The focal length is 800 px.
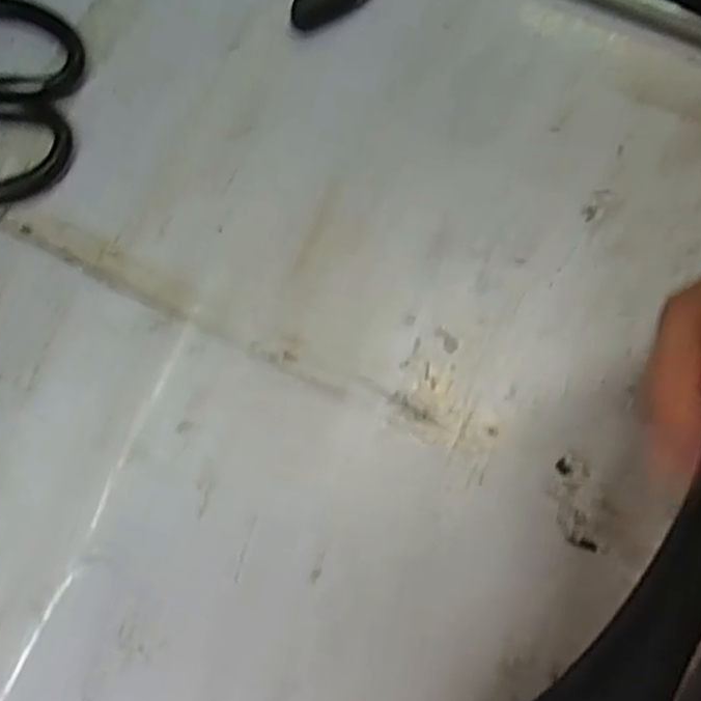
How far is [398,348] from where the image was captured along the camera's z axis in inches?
12.56

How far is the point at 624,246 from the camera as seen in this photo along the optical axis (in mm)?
341

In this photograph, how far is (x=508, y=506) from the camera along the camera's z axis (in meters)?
0.30

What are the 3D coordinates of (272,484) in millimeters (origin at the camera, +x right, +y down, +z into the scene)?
(-29, 50, 296)

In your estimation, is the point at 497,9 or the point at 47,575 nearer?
the point at 47,575

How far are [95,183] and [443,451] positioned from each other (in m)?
0.18

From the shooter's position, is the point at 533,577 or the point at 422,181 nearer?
the point at 533,577

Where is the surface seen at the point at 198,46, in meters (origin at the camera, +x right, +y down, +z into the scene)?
(-0.068, -0.135, 0.351)

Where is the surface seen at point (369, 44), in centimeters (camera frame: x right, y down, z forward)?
(0.8, -13.8, 36.2)

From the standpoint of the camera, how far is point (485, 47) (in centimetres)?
36.4

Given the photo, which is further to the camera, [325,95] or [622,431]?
[325,95]

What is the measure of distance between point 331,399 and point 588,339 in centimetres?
10.6

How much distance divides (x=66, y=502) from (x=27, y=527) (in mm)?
16

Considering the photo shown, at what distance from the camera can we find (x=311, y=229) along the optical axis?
33.1cm

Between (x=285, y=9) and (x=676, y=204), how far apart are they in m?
0.19

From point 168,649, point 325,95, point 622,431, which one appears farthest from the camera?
point 325,95

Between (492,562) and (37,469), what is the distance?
17.1cm

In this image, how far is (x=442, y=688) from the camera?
282 mm

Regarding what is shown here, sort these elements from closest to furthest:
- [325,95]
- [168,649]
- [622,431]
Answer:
1. [168,649]
2. [622,431]
3. [325,95]

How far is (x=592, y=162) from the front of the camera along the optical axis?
13.90 inches

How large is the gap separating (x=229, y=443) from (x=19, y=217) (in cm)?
12.9

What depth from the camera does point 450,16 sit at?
36.9 centimetres

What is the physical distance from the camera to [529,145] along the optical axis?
1.143 feet
